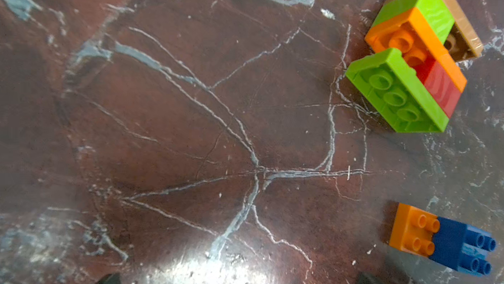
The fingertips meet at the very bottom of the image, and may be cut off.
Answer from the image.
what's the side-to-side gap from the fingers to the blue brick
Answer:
161 millimeters right
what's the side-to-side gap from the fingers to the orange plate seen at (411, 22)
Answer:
101 millimeters right
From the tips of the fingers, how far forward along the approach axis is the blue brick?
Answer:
around 60 millimeters
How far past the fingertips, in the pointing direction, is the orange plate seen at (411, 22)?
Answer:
around 92 millimeters
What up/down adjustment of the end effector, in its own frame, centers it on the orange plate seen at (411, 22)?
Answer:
85 millimeters up
